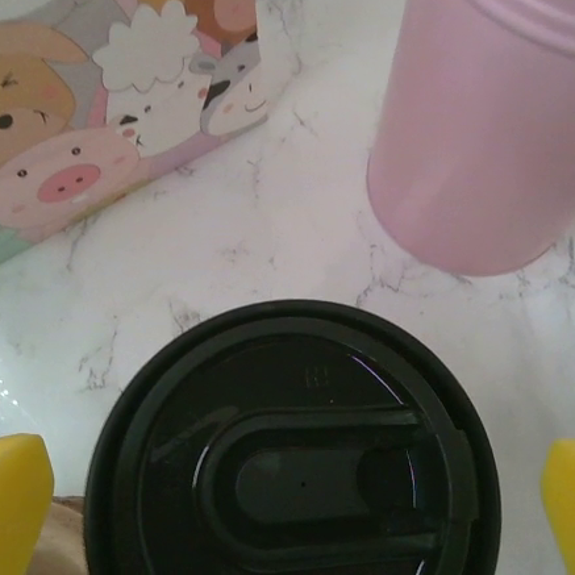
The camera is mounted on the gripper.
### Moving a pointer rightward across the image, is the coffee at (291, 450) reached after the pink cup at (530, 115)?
No

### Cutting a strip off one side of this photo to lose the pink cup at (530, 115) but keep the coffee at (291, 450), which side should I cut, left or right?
Right

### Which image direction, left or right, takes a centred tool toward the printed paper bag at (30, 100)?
Left

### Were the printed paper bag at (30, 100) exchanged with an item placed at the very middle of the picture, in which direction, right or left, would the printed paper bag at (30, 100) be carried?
Right

